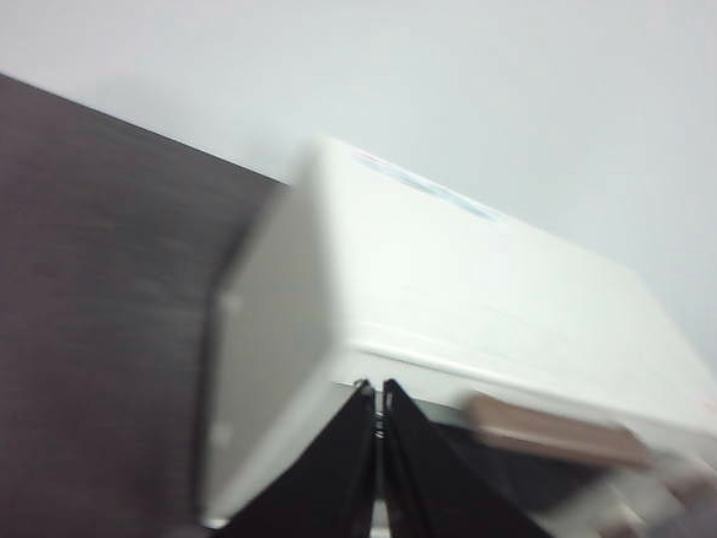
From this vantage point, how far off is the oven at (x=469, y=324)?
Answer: Around 30.8 centimeters.
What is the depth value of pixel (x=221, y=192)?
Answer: Maybe 66.2 centimeters.
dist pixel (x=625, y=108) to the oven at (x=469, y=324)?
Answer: roughly 54.0 centimeters
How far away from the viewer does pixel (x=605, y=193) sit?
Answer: Estimated at 78.9 centimeters.
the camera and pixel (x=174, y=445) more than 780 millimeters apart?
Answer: Nope.
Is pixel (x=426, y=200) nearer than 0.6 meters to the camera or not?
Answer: Yep.
